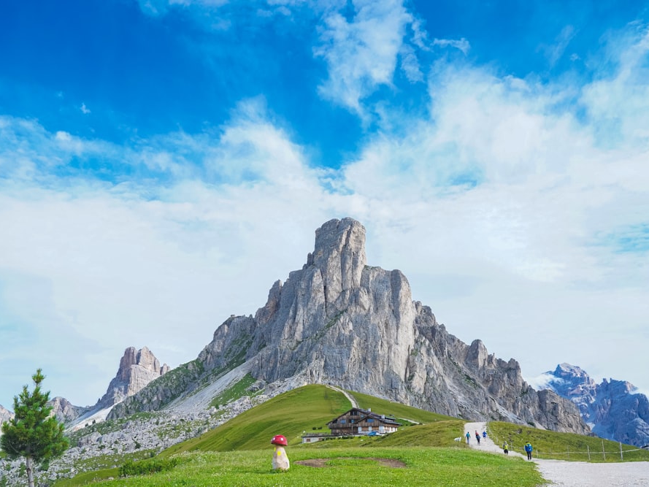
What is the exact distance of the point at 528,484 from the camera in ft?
101

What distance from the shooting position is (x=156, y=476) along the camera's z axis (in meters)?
33.0

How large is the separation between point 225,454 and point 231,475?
75.3 ft

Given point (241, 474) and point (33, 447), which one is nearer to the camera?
point (241, 474)

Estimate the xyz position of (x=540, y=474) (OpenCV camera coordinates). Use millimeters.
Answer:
(16284, 17573, 36179)

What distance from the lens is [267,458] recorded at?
4478cm

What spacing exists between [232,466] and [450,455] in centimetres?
2287

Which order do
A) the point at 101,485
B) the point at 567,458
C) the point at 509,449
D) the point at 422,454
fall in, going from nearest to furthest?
1. the point at 101,485
2. the point at 422,454
3. the point at 567,458
4. the point at 509,449

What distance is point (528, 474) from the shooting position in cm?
3568

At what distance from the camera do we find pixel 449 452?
51.1 metres

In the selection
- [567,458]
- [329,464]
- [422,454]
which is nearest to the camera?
[329,464]

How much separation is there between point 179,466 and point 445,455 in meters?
25.2

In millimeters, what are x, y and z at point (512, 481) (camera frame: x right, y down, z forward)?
(12432, 15885, 31861)

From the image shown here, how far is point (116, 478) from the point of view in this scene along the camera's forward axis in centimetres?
3688

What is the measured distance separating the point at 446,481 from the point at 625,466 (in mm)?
24097

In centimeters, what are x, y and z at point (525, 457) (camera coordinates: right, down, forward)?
(2523, 2700, 6017)

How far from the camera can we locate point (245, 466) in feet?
123

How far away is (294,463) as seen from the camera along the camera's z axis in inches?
1572

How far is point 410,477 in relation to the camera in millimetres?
32124

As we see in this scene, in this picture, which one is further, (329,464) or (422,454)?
(422,454)

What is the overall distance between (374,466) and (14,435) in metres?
36.8

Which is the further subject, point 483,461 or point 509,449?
point 509,449

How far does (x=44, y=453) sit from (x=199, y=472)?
26.4m
